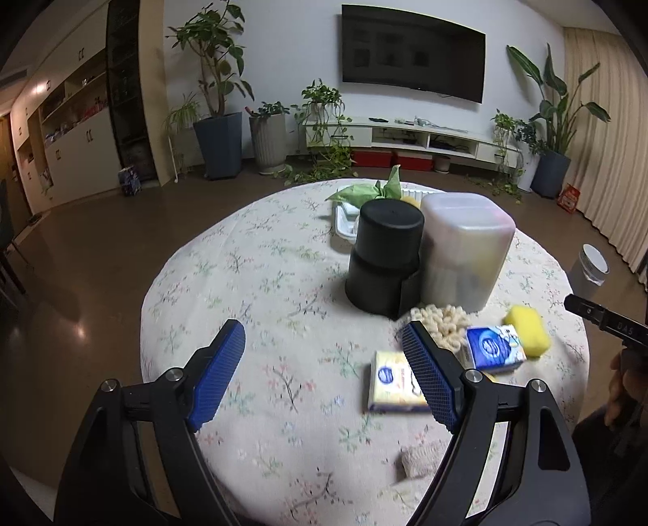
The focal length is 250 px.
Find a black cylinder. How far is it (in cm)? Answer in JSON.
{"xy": [385, 259], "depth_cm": 24.4}
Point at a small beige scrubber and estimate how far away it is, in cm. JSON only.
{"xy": [419, 461], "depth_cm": 13.4}
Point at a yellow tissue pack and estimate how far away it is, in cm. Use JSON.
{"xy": [391, 384], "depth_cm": 18.9}
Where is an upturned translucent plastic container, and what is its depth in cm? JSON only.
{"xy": [466, 255], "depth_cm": 22.7}
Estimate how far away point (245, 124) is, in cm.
187.9
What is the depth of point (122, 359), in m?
0.675
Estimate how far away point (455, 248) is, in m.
0.226
